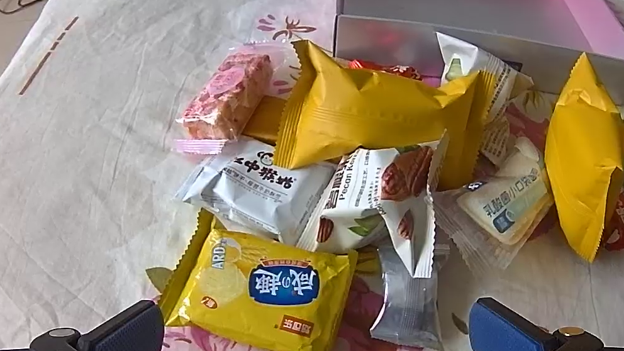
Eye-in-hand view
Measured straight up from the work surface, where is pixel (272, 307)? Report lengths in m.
0.019
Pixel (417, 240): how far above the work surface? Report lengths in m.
0.036
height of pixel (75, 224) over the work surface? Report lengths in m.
0.000
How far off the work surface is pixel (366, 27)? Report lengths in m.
0.042
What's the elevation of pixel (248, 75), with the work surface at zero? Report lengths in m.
0.028
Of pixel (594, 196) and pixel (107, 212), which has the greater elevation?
pixel (594, 196)
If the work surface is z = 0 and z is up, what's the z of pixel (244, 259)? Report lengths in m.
0.021
